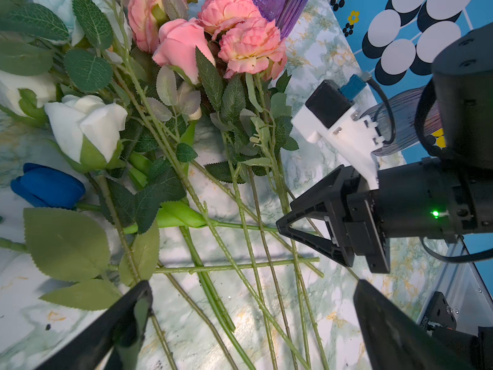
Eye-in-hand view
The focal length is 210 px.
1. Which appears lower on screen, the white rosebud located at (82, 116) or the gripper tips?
The gripper tips
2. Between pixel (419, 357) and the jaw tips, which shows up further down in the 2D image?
Pixel (419, 357)
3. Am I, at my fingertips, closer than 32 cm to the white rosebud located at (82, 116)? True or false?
True
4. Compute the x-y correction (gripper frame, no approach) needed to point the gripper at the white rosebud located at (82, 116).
Left by 13.3 cm, up by 5.2 cm
